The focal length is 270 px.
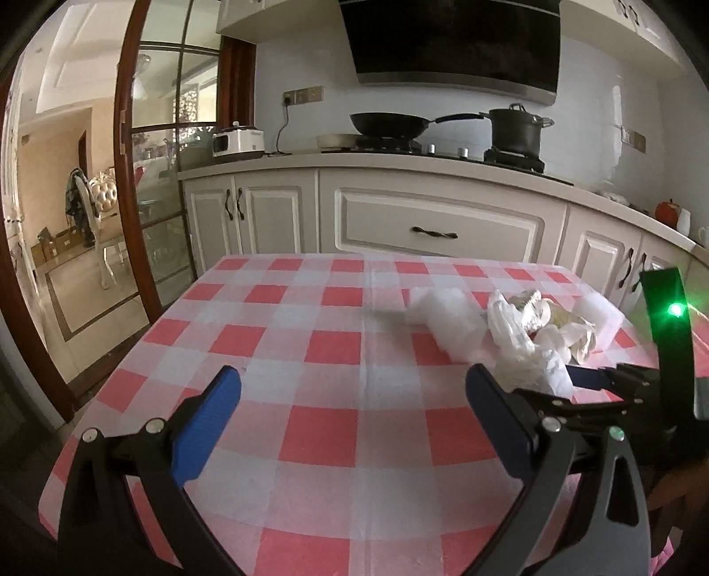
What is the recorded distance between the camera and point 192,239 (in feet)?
3.860

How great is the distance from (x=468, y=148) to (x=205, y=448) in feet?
4.299

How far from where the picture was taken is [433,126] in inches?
40.85

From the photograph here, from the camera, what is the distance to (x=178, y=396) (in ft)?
0.687

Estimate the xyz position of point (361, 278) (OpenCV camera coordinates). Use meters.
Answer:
(0.013, -0.021, 0.440)

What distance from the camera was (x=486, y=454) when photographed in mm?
167

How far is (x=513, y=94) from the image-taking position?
0.787 meters

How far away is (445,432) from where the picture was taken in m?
0.191

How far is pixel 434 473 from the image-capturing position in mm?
158

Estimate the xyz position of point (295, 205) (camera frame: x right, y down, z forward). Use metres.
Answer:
(-0.192, -0.286, 0.868)

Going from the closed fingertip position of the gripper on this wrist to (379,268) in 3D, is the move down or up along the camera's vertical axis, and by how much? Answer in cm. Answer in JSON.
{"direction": "up", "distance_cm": 7.6}

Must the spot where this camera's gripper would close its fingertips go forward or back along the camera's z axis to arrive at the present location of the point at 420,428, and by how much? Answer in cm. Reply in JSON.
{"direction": "forward", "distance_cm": 6.6}

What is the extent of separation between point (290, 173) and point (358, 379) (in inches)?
30.30

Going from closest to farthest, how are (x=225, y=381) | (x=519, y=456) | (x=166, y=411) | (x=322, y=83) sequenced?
(x=519, y=456), (x=225, y=381), (x=166, y=411), (x=322, y=83)

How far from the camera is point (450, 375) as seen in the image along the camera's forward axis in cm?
24.9

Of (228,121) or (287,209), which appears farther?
(228,121)

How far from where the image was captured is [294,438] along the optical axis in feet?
0.614

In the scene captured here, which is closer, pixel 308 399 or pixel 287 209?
pixel 308 399

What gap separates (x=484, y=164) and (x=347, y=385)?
65.9cm

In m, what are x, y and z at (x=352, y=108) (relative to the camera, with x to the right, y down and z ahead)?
(-0.003, -0.908, 1.137)

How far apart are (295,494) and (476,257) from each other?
71.9 centimetres

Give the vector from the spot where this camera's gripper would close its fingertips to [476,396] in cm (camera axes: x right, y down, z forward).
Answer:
(5.1, 0.9, -3.1)

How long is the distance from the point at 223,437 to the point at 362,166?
2.336 ft

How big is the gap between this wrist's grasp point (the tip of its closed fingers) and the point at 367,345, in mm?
163

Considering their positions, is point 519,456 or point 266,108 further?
point 266,108

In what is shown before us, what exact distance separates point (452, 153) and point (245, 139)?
38.63 inches

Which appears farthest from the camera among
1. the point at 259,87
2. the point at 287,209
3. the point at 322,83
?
the point at 259,87
